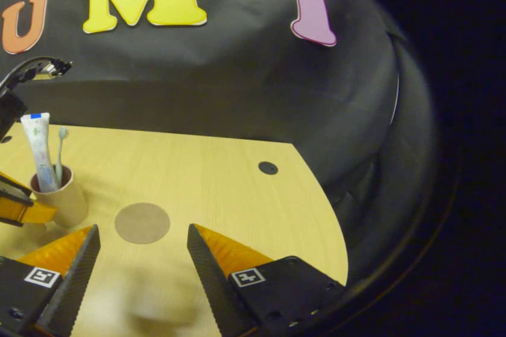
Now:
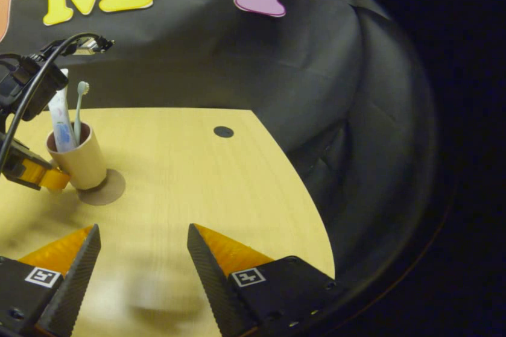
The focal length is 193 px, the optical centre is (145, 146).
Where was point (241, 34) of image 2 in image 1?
[294, 63]
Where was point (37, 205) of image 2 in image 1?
hidden
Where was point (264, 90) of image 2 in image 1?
[309, 124]
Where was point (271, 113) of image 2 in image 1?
[312, 148]
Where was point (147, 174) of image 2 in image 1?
[192, 215]
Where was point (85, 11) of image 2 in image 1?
[131, 21]
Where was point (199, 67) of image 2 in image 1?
[250, 96]
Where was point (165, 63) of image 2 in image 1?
[215, 89]
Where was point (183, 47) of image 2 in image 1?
[236, 74]
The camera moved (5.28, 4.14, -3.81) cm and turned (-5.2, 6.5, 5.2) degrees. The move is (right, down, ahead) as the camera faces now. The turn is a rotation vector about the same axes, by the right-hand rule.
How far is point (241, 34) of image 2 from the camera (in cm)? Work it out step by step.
Match in image 1: (294, 63)
Lens distortion: too large to triangulate
Depth by eye ≈ 38.1 cm
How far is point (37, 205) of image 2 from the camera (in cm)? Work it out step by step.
Match in image 1: hidden, so can't triangulate
Depth by eye ≈ 31.0 cm
